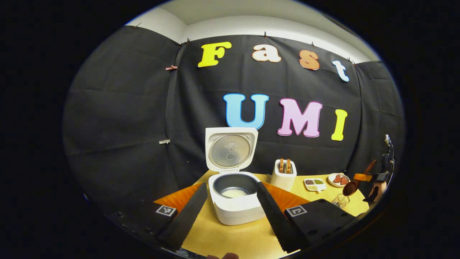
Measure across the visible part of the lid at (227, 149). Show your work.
Physical span ~ 24.3 cm
Edges: (205, 149), (254, 149)
Span in the image = 254 - 205 = 49 px
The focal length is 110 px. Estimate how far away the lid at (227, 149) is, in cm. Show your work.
Depth = focal length * physical span / span in the image = 110 * 24.3 / 49 = 54.6 cm
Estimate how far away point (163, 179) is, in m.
0.844
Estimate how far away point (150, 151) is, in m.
0.738
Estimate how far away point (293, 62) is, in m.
0.652
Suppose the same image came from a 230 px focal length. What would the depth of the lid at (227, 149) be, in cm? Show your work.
Depth = focal length * physical span / span in the image = 230 * 24.3 / 49 = 114.1 cm
